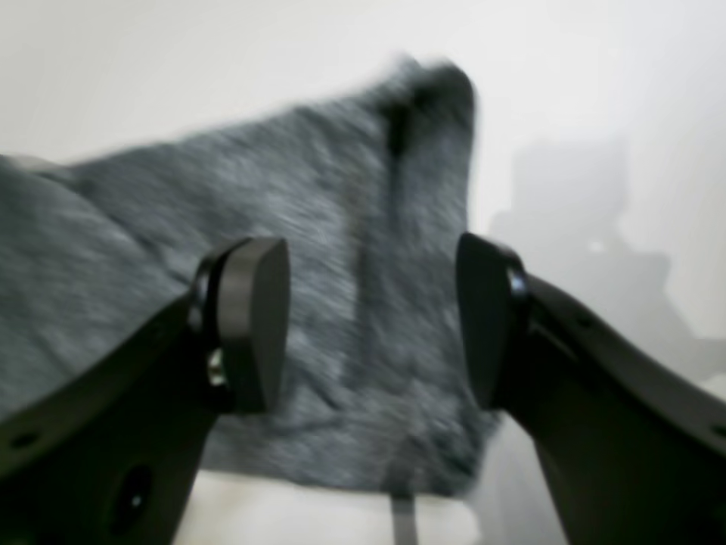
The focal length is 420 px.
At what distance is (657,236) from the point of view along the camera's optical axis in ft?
0.595

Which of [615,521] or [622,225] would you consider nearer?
[615,521]

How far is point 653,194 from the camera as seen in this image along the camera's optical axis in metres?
0.183

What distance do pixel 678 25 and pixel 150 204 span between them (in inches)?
10.44

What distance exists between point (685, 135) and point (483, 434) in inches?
6.32

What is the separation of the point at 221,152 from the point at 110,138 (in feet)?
0.262

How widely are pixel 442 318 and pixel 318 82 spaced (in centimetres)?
13.5

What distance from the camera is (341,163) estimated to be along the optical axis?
195 mm

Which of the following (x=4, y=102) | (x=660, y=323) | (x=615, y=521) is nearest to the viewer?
(x=615, y=521)

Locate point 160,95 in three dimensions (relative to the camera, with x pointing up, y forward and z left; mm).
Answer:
(98, 231, 112)

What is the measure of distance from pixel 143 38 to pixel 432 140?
0.584 feet

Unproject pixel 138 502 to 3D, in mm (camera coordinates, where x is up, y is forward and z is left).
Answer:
(-37, 66, 36)

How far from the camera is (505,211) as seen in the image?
192 millimetres

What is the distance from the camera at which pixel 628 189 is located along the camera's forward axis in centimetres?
18.5

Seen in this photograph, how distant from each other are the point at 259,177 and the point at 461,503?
18.0 centimetres

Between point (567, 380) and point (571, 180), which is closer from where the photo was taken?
point (567, 380)

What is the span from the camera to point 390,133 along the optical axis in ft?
0.634

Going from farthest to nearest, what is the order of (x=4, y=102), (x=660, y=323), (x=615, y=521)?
(x=4, y=102) → (x=660, y=323) → (x=615, y=521)

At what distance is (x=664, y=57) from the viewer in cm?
18.6

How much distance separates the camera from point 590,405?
0.065 m

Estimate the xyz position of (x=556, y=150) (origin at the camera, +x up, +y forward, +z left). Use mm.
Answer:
(57, 192, -90)

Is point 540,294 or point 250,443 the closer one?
point 540,294

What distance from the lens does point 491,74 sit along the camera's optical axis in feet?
0.653
